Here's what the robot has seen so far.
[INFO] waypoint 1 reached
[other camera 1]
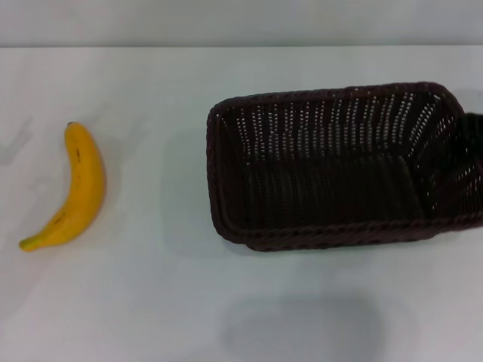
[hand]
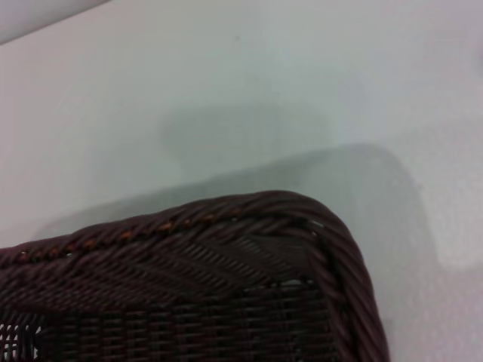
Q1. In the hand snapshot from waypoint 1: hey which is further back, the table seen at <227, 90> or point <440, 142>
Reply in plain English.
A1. Checking the table seen at <227, 90> against point <440, 142>, the farther from the camera turns out to be the table seen at <227, 90>.

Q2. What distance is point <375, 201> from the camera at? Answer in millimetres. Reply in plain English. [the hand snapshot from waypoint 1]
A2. The camera is separated from point <375, 201> by 267 mm.

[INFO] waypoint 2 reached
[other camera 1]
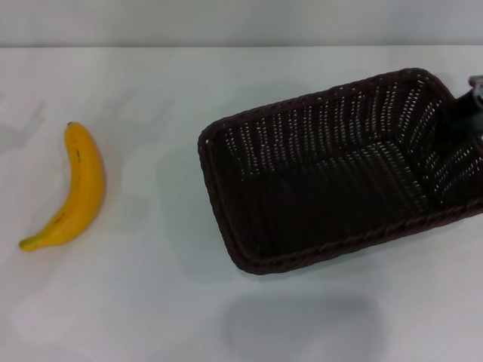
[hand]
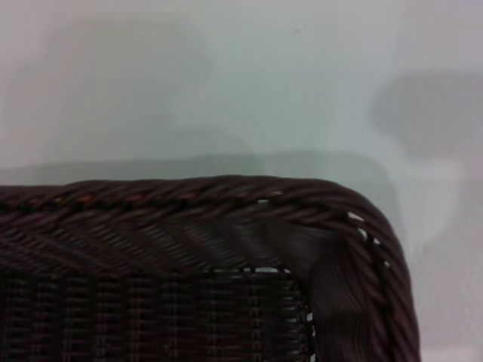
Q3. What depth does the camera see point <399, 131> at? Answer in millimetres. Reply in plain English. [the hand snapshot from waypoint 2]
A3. By my estimate, point <399, 131> is 294 mm from the camera.

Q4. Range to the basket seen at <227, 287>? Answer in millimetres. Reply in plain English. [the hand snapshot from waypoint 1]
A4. The basket seen at <227, 287> sits 274 mm from the camera.

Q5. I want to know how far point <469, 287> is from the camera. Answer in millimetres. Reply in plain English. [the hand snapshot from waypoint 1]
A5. The distance from the camera to point <469, 287> is 238 mm.

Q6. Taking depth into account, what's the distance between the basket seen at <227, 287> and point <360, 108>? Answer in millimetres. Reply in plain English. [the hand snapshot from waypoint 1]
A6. distance from the basket seen at <227, 287> to point <360, 108> is roughly 135 mm

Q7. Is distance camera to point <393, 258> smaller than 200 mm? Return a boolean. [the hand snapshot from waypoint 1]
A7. False

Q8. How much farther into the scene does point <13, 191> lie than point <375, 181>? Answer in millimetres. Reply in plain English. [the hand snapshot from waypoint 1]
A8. Depth-wise, point <13, 191> exceeds point <375, 181> by 140 mm.

